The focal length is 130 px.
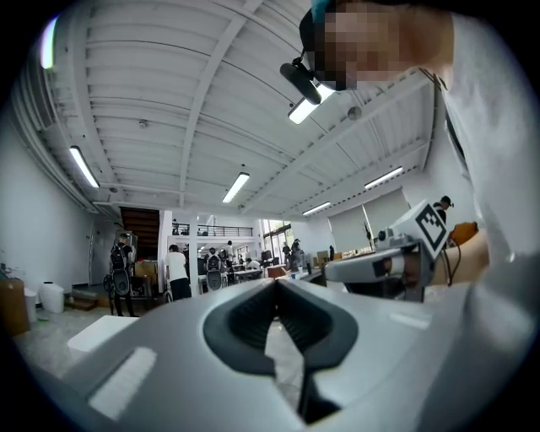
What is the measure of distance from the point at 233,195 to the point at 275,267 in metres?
2.882

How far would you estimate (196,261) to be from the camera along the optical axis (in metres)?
2.946

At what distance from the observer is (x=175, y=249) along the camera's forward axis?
2433 millimetres

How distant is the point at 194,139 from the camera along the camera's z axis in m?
1.598

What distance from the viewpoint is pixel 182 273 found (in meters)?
2.260

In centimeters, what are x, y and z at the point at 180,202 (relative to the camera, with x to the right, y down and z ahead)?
(-248.1, -35.0, 294.4)

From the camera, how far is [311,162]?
8.301 ft

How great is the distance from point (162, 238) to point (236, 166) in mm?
2802

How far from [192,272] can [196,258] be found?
36.1 cm

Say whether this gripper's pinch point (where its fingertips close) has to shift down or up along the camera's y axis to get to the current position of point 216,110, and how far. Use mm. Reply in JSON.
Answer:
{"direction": "up", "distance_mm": 1397}

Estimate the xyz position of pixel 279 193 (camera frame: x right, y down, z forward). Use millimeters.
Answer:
(174, -658, 3696)

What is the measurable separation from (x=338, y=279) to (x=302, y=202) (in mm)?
4519

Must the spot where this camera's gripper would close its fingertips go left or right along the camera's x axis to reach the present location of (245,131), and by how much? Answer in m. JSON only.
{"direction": "left", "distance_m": 0.430}

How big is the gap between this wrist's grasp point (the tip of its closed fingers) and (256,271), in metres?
3.985

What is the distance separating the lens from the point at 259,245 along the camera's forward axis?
5.410 meters

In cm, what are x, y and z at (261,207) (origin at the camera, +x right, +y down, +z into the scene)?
(-43.8, -31.2, 441.2)

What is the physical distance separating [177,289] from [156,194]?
241.7 cm

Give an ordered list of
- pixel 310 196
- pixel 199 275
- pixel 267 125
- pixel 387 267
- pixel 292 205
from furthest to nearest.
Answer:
1. pixel 292 205
2. pixel 310 196
3. pixel 199 275
4. pixel 267 125
5. pixel 387 267

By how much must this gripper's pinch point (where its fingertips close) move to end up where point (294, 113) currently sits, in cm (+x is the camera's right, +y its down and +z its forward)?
(22.4, -123.2, 111.7)

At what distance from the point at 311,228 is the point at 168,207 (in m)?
5.145

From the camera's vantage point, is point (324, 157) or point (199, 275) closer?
point (324, 157)

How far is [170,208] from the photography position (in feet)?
9.714

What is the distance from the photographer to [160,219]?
2933 mm

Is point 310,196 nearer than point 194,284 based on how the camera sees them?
No

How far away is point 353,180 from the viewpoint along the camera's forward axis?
3.204 m

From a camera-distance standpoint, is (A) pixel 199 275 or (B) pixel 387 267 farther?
(A) pixel 199 275

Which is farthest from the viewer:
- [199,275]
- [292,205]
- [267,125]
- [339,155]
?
[292,205]
